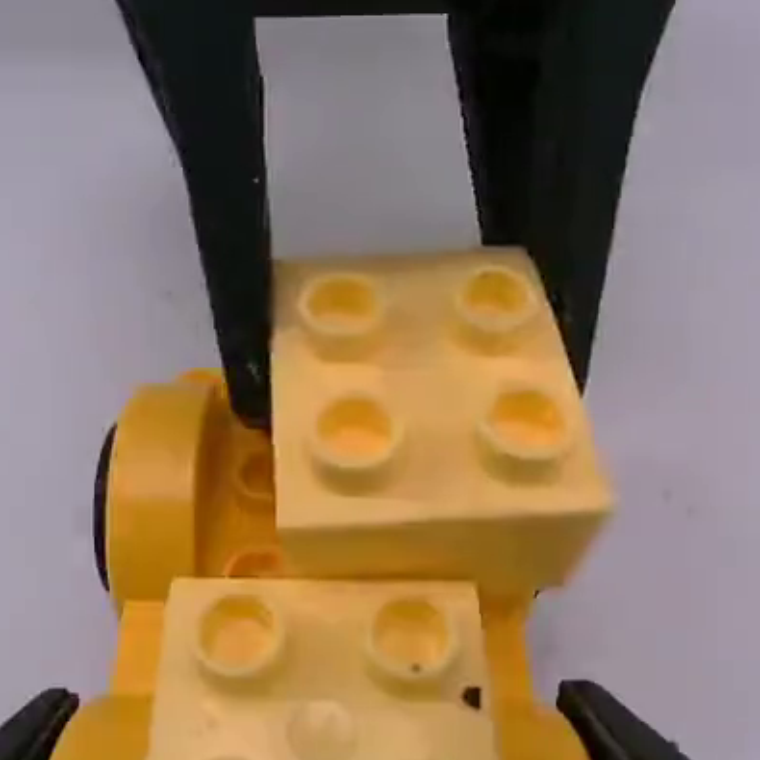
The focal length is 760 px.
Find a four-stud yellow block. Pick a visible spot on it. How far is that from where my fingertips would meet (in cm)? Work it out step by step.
Where the fingertips would meet: pixel (325, 729), depth ≈ 9.5 cm
Four-stud yellow block: pixel (430, 397), depth ≈ 8.2 cm
Forward = object depth - fingertip depth = 8.2 - 9.5 = -1.3 cm
Right of the fingertips ≈ 1.1 cm
Down from the fingertips ≈ -4.1 cm
Straight-line distance = √(forward² + right² + down²) = √((-1.3)² + 1.1² + (-4.1)²) = 4.4 cm
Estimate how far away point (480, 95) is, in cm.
11.3
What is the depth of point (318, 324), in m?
0.085
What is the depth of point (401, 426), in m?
0.077
